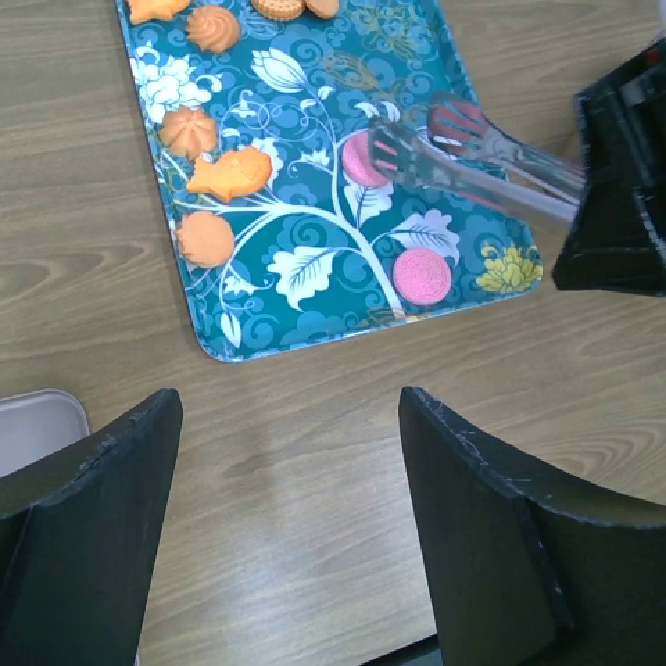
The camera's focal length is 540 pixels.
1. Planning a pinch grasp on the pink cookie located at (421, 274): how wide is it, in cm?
Approximately 4.3 centimeters.
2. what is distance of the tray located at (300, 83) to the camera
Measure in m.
I'd estimate 0.425 meters.
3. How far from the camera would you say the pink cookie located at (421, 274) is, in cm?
Approximately 39.5 centimeters.
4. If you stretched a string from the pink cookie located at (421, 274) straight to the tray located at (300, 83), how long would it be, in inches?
My estimate is 7.1 inches.
